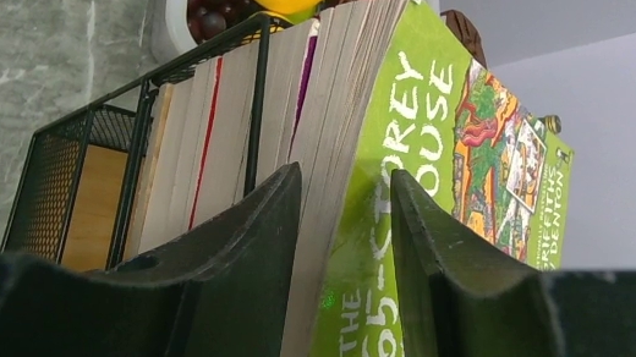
The green book near (434, 116) within 7 cm of the fingers' ends?
Yes
